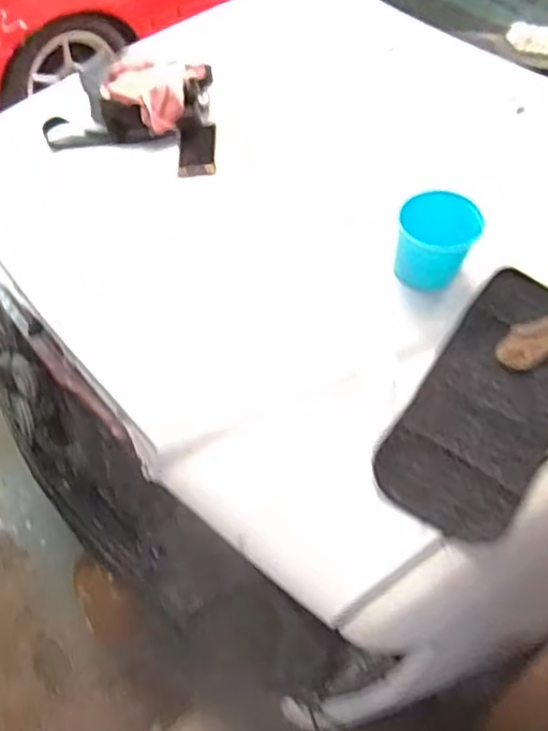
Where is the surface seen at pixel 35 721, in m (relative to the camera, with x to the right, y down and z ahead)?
(-0.508, 0.758, 1.343)

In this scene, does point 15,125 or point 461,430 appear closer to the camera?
point 461,430

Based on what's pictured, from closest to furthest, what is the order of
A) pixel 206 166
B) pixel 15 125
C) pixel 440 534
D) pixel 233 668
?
1. pixel 440 534
2. pixel 233 668
3. pixel 206 166
4. pixel 15 125

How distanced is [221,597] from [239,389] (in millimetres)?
391

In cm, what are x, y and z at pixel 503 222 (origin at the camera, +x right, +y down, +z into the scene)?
(38.3, -24.2, 120.9)

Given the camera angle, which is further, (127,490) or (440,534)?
(127,490)

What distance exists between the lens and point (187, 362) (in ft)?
3.442

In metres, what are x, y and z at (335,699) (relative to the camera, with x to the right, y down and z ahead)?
(0.084, 0.482, 0.967)

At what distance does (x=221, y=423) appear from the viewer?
3.194 ft

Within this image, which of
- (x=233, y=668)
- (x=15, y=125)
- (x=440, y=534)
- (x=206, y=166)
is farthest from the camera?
(x=15, y=125)

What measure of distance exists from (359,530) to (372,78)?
0.947m

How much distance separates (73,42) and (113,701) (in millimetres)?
2226

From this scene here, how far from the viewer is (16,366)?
3.895ft

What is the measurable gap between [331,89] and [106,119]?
0.459m

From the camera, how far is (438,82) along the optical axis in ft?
4.462

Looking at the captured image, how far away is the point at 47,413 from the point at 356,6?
3.596 ft

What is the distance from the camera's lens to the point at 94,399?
1030mm

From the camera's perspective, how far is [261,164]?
49.77 inches

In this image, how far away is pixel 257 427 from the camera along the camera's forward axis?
96.3cm

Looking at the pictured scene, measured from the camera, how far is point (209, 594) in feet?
3.737

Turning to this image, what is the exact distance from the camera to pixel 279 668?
3.449 ft

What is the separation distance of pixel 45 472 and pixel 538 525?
0.882 meters

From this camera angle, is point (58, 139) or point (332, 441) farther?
point (58, 139)
